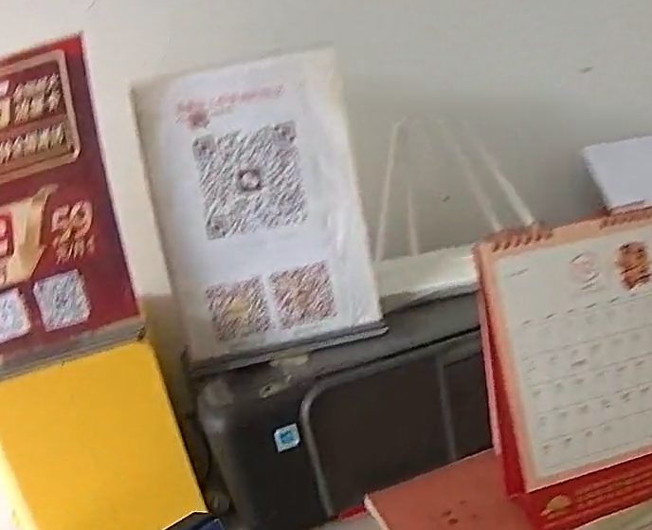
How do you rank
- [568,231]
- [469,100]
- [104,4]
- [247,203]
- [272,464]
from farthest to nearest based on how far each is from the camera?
1. [469,100]
2. [104,4]
3. [247,203]
4. [272,464]
5. [568,231]

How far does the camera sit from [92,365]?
2.106 feet

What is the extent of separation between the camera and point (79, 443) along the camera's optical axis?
647 mm

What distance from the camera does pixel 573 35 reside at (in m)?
1.02

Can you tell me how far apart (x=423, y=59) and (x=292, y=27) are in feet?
0.62

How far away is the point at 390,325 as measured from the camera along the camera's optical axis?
751 mm

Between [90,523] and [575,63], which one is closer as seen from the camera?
[90,523]

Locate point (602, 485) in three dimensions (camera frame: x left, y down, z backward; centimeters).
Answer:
(-22.5, 18.1, -53.1)

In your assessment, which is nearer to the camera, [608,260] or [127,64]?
[608,260]

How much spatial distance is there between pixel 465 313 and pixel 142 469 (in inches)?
14.59

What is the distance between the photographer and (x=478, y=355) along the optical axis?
674 mm

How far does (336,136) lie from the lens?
0.71m

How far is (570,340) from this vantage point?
52.7 cm

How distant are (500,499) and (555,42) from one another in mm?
714

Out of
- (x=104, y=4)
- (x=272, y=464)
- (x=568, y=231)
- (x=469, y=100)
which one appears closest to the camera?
(x=568, y=231)

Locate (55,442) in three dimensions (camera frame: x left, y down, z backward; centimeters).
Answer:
(26.8, 16.2, -64.1)

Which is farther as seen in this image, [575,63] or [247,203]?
[575,63]

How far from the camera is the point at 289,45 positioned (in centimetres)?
90.2

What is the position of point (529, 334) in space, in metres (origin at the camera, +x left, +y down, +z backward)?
(-0.155, 0.052, -0.526)

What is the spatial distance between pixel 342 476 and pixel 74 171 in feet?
1.29

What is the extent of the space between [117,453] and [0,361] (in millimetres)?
157

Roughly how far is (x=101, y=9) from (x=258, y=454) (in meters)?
0.58

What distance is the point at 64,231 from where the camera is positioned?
0.66m
